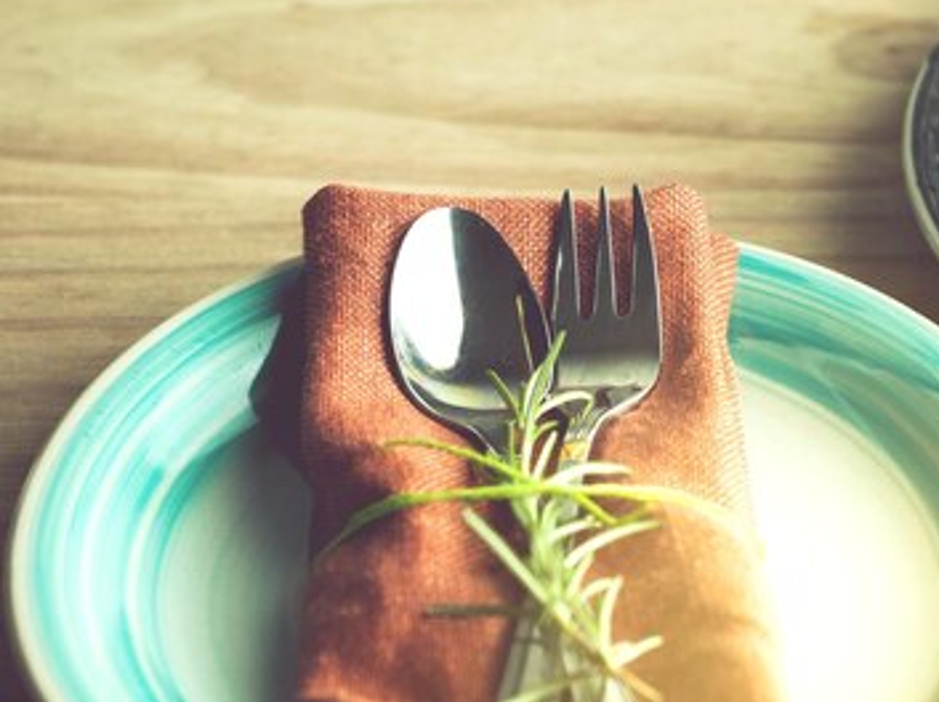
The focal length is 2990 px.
(1) Based on this photo, what's the distance between the brown cloth napkin @ (437,559) and the silver fork @ (610,392)? (Unit: cm)
Solution: About 7.6 centimeters.
(2) For the log: distance between the silver spoon @ (453,386) and the rosemary sprig @ (543,538)? (Unit: cm)
Solution: I get 7.2 centimeters.
